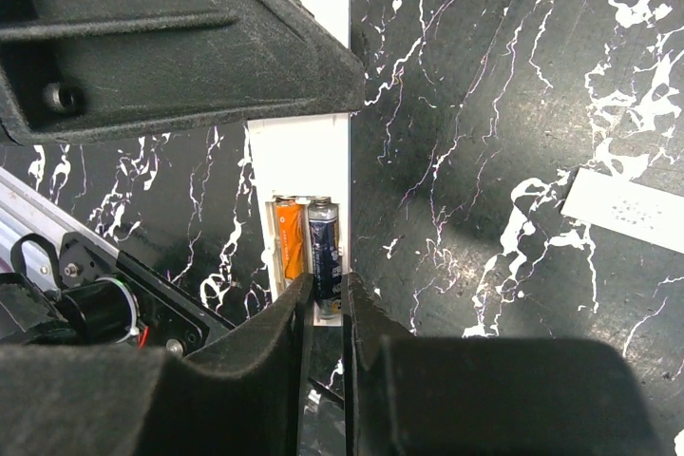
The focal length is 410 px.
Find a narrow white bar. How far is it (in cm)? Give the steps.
Location: (658, 218)
Edge pixels: (655, 243), (670, 194)
Size in pixels = √((670 − 655)² + (243 − 194)²) = 51 px
True size ≈ 2.9 cm
Depth = focal length × true size / size in pixels = 410 × 2.9 / 51 = 23.3 cm
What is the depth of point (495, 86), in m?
0.25
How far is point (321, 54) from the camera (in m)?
0.10
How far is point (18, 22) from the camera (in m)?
0.08
